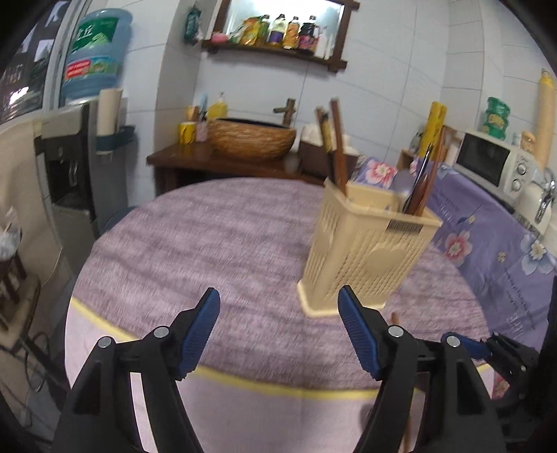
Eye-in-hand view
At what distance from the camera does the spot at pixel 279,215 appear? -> About 452 millimeters.
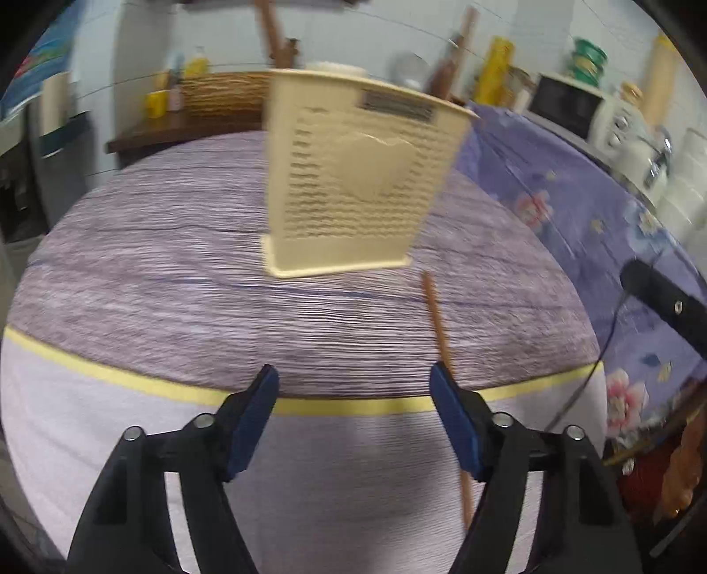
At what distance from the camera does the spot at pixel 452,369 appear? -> About 184 millimeters.
